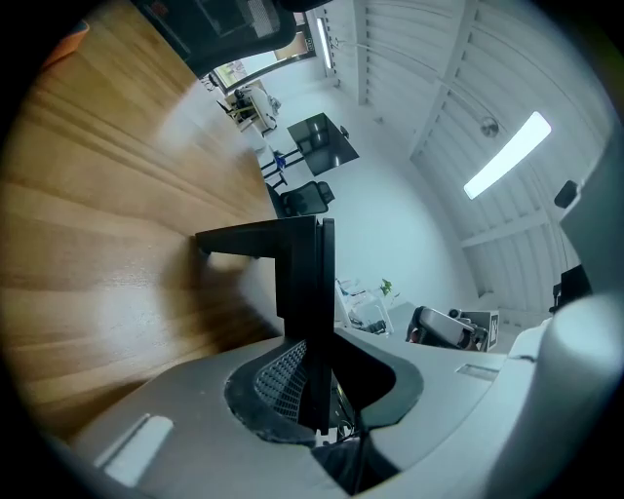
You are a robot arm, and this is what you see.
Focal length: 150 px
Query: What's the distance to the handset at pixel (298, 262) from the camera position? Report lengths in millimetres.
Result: 80 millimetres.
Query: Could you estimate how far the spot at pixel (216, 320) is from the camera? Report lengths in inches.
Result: 3.4 inches.
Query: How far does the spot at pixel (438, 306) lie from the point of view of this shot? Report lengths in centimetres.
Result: 152.3 centimetres.
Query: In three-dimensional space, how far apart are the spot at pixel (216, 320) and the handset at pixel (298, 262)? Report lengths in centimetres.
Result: 7.4 centimetres.
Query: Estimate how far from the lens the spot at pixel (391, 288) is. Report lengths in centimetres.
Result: 120.3 centimetres.
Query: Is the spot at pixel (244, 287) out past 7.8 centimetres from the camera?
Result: Yes.
